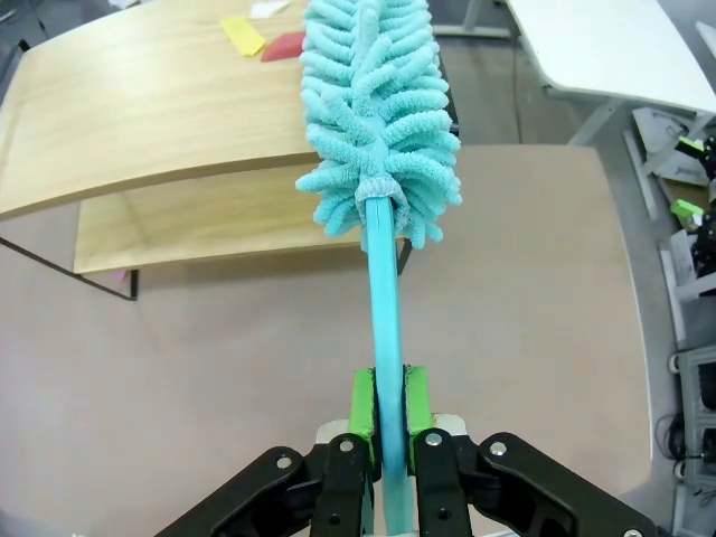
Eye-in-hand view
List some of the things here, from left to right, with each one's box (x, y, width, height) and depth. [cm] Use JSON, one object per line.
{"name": "yellow paper piece", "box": [222, 16, 44, 40], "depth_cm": 25.4}
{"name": "red paper piece", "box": [261, 31, 44, 32], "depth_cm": 25.0}
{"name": "white table", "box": [507, 0, 209, 219], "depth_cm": 71.3}

